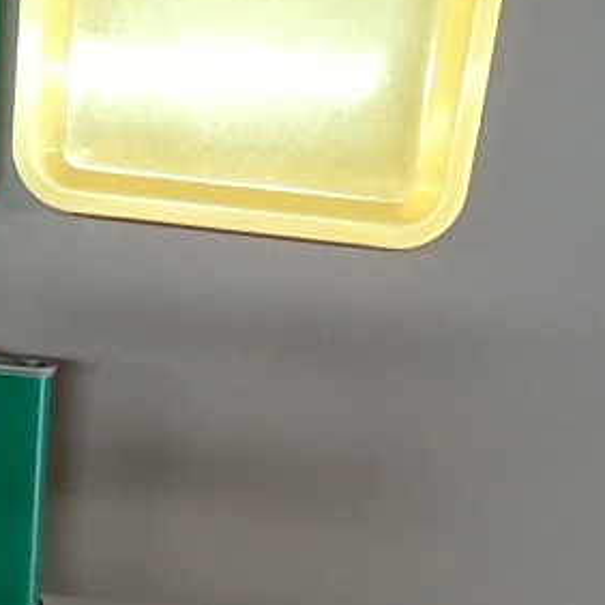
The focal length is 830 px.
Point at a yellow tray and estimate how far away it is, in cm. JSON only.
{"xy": [258, 41], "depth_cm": 48.9}
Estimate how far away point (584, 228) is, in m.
0.507
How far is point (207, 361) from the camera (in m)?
0.537
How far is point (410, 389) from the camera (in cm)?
53.5
